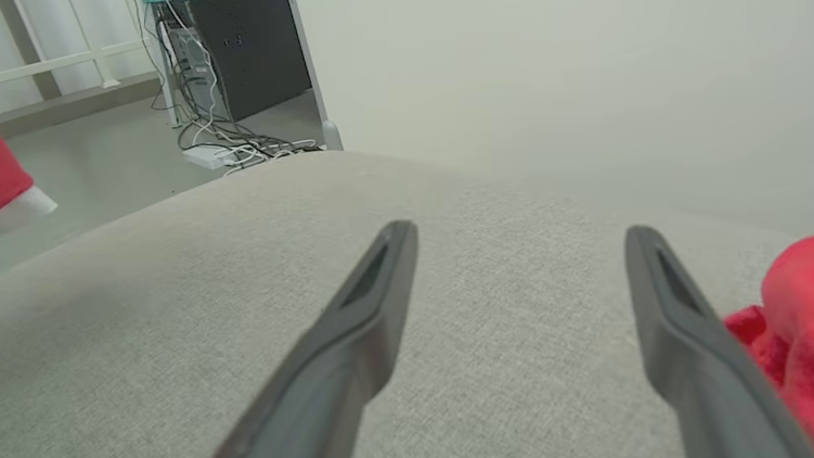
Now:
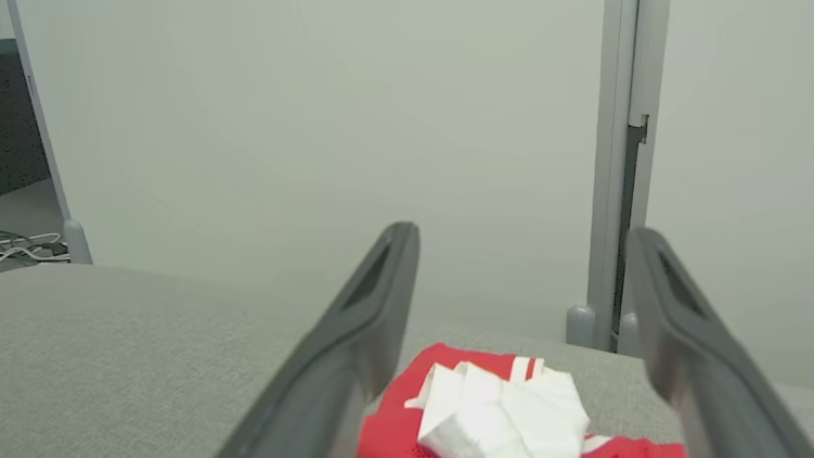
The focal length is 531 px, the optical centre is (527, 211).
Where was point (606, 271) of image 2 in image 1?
out of view
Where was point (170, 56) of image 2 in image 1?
out of view
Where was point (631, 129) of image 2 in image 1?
out of view
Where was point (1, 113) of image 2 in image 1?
[265, 35]
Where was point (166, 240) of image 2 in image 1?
[409, 138]
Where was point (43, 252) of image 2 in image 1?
[305, 154]
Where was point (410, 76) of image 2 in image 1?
out of view
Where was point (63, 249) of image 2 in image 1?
[320, 152]
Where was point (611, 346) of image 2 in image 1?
out of view
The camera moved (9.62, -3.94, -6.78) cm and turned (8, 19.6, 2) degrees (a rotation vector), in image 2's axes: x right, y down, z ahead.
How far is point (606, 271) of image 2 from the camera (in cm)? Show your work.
Match in image 1: out of view, so can't triangulate
Depth by eye ≈ 67.4 cm
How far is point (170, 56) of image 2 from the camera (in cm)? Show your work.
Match in image 1: out of view, so can't triangulate
Depth by eye ≈ 75.6 cm
